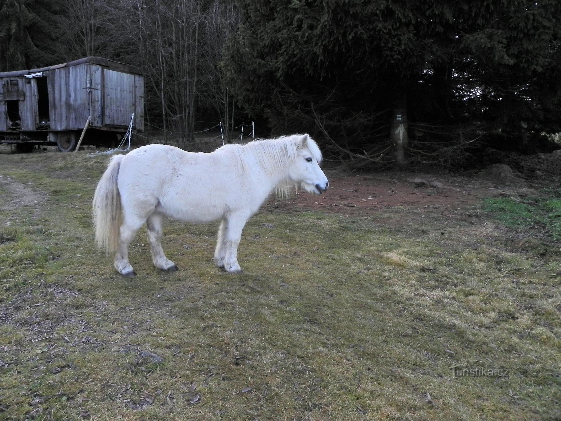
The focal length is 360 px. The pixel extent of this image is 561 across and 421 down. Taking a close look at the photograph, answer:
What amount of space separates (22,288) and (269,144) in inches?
114

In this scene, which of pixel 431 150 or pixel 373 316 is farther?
pixel 431 150

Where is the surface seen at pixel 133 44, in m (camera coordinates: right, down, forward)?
(-7.92, -8.89, 19.52)

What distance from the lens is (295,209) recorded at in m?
7.52

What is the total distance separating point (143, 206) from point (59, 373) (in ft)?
5.73

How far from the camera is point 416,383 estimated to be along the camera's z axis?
2492 millimetres

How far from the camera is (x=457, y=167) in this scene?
1151cm

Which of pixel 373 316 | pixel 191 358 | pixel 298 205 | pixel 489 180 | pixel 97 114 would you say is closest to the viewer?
pixel 191 358

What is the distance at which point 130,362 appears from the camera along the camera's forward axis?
2.51 m

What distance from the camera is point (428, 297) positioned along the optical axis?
3.79 m

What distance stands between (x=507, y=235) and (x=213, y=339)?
15.8ft

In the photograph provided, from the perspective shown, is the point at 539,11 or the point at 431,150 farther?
the point at 431,150

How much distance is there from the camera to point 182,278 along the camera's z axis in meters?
4.03

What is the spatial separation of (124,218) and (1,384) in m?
1.85

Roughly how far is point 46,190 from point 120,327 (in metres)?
6.66

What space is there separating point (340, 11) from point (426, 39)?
229cm

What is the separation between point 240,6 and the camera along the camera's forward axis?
11461mm

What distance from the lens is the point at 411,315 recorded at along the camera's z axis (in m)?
3.44

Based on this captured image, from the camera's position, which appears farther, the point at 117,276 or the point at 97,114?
the point at 97,114

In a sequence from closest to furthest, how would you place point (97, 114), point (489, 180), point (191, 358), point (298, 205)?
1. point (191, 358)
2. point (298, 205)
3. point (489, 180)
4. point (97, 114)

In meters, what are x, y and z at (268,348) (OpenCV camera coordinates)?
(-0.09, 1.07, 2.80)

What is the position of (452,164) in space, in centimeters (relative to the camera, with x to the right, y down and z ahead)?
(540, -144, 1144)

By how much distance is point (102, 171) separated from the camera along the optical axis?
1015 centimetres
